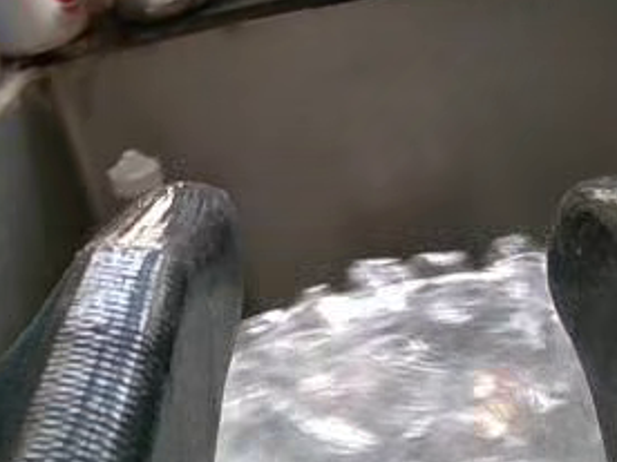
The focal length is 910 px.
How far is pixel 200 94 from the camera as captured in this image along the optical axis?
54.6 cm

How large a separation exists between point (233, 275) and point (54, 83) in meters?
0.446

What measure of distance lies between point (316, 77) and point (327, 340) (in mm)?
426

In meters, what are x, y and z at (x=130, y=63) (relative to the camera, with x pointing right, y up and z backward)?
(-0.107, 0.102, -0.537)

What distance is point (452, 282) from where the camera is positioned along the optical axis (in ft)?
0.437

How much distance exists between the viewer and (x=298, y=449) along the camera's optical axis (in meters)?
0.119

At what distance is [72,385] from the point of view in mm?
63

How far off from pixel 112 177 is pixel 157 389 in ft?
1.493

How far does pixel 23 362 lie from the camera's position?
6.7 centimetres

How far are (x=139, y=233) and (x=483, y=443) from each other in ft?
0.181

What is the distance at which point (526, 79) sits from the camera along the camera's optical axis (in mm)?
538

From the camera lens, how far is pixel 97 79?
0.539 m

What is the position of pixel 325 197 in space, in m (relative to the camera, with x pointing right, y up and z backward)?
(0.012, 0.022, -0.576)

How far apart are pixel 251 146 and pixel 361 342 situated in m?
0.441

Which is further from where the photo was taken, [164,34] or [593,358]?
[164,34]

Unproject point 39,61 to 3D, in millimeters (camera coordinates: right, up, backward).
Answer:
(-160, 101, -527)

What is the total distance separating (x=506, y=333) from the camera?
0.403ft

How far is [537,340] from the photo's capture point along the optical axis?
12.1 cm

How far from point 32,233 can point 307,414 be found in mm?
375
